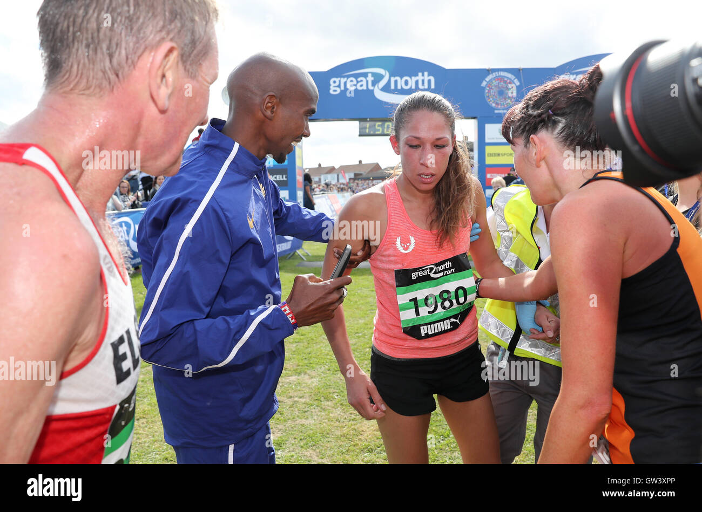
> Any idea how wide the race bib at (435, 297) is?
roughly 22 cm
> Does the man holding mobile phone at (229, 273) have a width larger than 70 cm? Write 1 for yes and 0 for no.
0
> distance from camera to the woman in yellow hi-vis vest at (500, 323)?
roughly 167 cm
